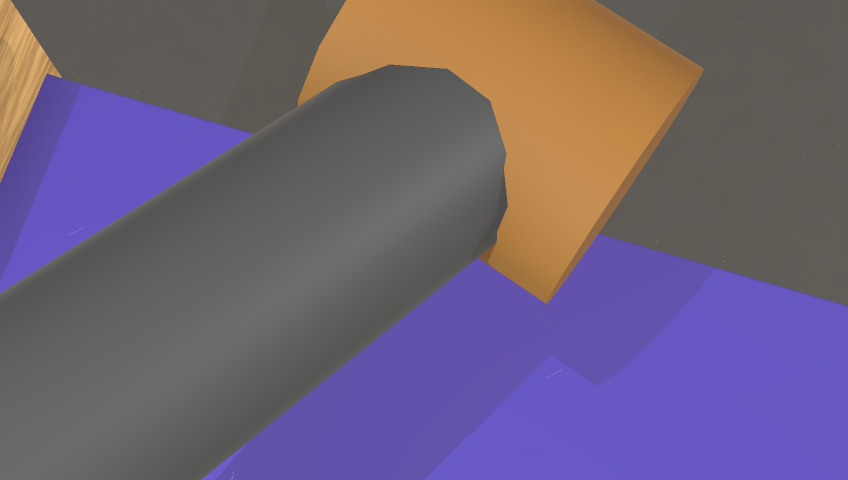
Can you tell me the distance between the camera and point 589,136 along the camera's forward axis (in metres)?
0.39

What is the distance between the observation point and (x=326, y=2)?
1.66 meters

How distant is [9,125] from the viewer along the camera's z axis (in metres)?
0.93

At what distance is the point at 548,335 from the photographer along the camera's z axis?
2.995ft

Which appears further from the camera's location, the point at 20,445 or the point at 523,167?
the point at 523,167

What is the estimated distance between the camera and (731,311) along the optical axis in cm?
92.1

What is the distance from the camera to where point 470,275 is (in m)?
0.93

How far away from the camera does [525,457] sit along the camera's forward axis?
0.89 metres

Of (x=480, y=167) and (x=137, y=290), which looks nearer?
(x=137, y=290)

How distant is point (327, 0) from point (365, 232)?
1.34 meters

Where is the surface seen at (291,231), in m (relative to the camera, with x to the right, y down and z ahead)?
(-0.040, -0.003, 0.355)

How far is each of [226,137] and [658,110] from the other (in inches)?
23.84

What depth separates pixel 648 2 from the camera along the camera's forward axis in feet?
5.48

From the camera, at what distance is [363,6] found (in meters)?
0.41

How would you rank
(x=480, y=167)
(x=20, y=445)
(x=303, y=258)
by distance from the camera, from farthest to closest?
(x=480, y=167), (x=303, y=258), (x=20, y=445)

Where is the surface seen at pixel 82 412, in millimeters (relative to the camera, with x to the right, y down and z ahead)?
(-90, 45, 314)

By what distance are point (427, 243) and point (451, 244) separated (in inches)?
0.45

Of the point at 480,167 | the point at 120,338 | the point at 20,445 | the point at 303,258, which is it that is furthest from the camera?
the point at 480,167

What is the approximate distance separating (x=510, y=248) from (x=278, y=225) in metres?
0.10

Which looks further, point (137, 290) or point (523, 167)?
point (523, 167)

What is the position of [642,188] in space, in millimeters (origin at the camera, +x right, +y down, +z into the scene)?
(292, -69, 1592)

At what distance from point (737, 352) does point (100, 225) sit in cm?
50.3

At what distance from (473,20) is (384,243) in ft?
0.29
